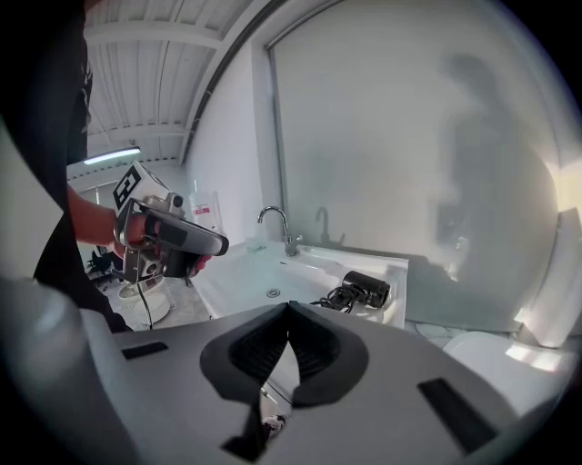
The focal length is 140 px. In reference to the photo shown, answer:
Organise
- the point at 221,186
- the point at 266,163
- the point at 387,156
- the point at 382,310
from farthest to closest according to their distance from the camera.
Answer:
the point at 221,186 → the point at 266,163 → the point at 387,156 → the point at 382,310

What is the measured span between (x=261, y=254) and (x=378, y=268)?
57.7cm

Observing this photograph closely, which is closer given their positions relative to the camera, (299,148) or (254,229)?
(299,148)

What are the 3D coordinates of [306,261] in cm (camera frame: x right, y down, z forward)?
(6.5, 12.9, 59.9)

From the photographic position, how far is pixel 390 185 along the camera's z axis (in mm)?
473

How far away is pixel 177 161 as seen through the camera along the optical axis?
2.44 meters

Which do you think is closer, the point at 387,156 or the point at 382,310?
the point at 382,310

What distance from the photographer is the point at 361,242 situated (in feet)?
2.01

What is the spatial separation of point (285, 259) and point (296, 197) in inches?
15.02

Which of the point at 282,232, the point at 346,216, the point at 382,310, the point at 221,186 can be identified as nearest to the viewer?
the point at 382,310

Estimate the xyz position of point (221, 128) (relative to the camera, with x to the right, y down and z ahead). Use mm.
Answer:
(-646, -961, 1012)

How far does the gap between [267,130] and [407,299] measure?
1.23 meters

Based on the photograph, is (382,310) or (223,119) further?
(223,119)

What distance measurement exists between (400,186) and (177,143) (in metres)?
3.31

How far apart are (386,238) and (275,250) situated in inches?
22.21

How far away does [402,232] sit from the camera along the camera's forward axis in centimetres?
48.1

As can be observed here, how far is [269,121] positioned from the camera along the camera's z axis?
758 mm

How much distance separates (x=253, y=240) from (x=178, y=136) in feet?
8.38

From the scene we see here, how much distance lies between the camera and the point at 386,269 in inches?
16.79

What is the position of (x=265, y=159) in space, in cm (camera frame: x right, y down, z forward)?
(-15.8, -45.5, 79.1)

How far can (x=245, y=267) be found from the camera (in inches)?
29.18

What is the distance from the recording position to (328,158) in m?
0.62

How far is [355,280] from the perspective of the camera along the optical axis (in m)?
0.35
